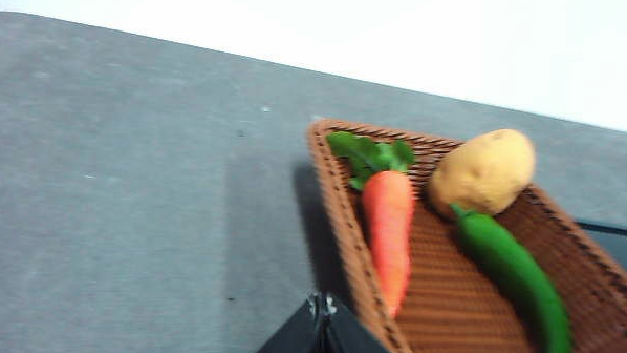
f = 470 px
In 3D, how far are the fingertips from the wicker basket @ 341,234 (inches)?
5.5

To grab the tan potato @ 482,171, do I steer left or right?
right

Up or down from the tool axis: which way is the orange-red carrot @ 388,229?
down

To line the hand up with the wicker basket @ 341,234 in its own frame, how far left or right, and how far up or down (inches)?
right 0.4 and down 1.4

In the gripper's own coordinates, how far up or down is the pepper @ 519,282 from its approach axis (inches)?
down 3.4

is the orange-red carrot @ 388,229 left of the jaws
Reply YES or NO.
NO.

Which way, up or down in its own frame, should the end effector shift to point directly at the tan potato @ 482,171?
down

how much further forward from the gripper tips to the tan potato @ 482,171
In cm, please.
24.9

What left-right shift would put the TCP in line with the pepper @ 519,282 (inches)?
right 5.3

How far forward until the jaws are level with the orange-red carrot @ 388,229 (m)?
0.185

